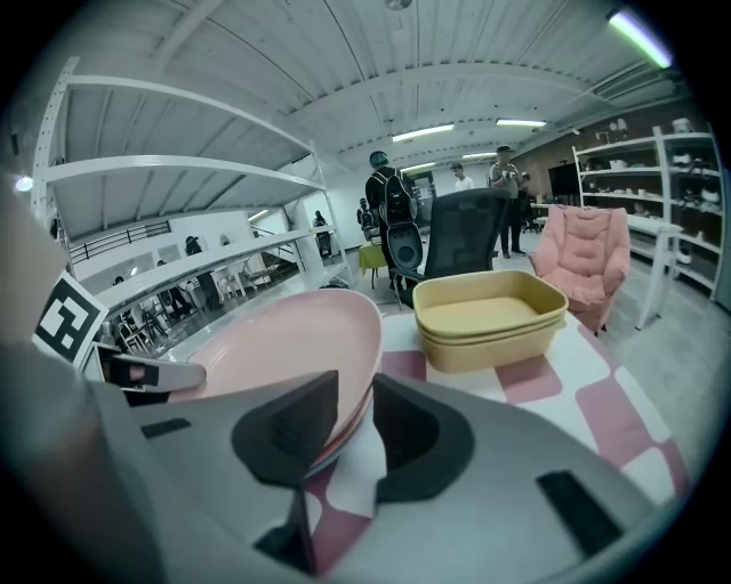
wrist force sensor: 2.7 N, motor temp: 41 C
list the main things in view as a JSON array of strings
["stacked pink plates", "stacked yellow containers", "checkered tablecloth", "black office chair", "pink armchair", "white shelves", "people", "black and white marker", "gripper"]
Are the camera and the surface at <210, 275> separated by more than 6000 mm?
no
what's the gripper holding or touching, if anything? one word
Plate
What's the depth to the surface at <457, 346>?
135 mm from the camera.
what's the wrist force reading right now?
2.7 N
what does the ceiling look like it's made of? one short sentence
It looks like ribbed sheet metal.
